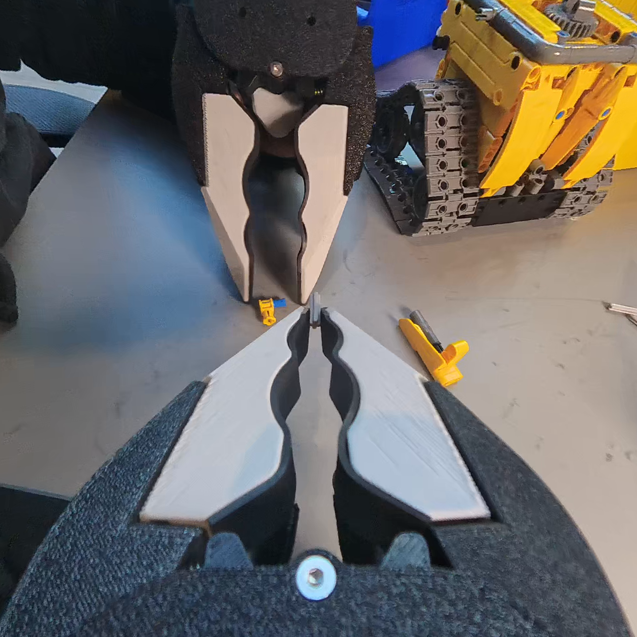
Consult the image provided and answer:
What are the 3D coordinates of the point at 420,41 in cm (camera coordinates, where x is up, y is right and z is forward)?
(31.6, 11.8, 44.1)

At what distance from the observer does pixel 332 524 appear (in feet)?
0.500

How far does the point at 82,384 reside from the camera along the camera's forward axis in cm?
17.6

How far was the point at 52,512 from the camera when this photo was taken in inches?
5.22

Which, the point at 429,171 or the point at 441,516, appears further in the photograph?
the point at 429,171

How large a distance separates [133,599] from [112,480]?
0.026 meters

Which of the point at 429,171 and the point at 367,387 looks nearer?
the point at 367,387

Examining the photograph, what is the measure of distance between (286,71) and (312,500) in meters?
0.199

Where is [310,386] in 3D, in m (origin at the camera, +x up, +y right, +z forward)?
(-0.037, -0.004, 0.190)

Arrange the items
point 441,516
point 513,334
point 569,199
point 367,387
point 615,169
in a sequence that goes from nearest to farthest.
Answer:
point 441,516 → point 367,387 → point 513,334 → point 569,199 → point 615,169

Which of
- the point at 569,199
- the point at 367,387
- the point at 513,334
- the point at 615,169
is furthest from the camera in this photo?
the point at 615,169

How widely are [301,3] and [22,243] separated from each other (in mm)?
203

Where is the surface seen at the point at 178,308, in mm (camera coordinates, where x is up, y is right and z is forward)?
(4, -81, 208)

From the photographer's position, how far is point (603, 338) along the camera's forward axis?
0.759 ft

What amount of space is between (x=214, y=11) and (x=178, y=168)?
0.421 ft

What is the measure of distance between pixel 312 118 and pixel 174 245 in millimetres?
116

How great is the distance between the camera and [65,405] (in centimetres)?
17.0

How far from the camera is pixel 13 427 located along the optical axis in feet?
0.530

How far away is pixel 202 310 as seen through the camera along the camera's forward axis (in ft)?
0.688

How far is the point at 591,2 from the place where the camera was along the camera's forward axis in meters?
0.193

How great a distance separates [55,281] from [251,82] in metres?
0.154

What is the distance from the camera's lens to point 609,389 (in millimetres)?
209

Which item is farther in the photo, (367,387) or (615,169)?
(615,169)
